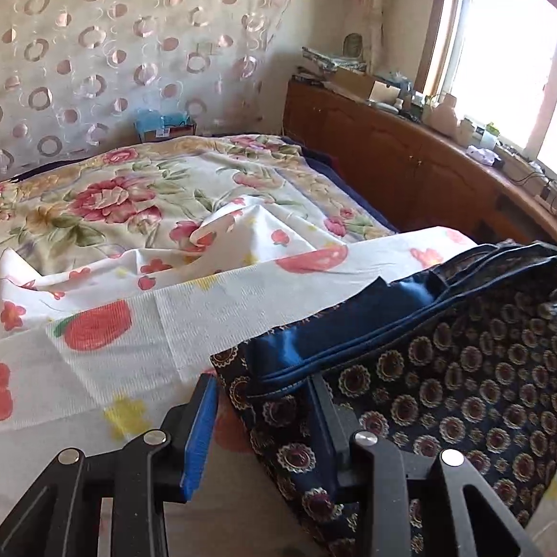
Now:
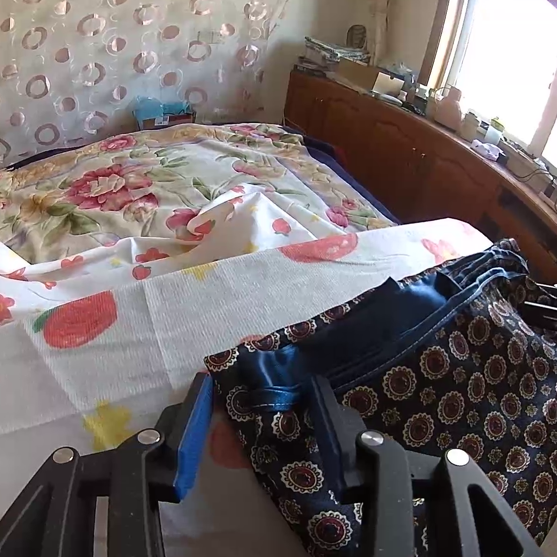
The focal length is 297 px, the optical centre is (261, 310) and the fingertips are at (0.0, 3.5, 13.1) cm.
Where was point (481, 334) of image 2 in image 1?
[463, 327]
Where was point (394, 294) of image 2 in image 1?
[384, 291]
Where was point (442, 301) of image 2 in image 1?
[429, 298]
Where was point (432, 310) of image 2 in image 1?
[421, 306]
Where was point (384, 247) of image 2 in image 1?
[372, 258]
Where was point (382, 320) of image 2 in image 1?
[373, 312]
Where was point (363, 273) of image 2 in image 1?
[352, 281]
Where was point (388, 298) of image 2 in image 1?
[378, 294]
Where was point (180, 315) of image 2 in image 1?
[187, 321]
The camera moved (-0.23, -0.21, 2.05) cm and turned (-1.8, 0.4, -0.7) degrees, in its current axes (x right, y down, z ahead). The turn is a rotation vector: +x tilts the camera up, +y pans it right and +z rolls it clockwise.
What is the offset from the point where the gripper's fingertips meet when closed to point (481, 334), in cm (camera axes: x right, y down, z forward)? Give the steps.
Match in image 1: (463, 327)
Lens distortion: too large to triangulate
Estimated depth ≈ 13.9 cm
Right of the camera ≈ 13.0 cm
Down from the camera ≈ 1.4 cm
Offset = (right, down, depth) − fingertips = (13.0, 1.4, 13.9) − (0.0, 3.5, 13.1) = (13.0, -2.1, 0.8) cm
If I closed now, would that point be between the fingertips? no
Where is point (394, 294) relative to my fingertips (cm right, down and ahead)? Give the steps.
Match in image 1: (384, 291)
Lens distortion: too large to triangulate
Estimated depth ≈ 14.6 cm
Right of the camera ≈ 7.1 cm
Down from the camera ≈ -0.9 cm
Offset = (right, down, depth) − fingertips = (7.1, -0.9, 14.6) − (0.0, 3.5, 13.1) = (7.1, -4.4, 1.5) cm
If I closed now, would that point be between the fingertips? no
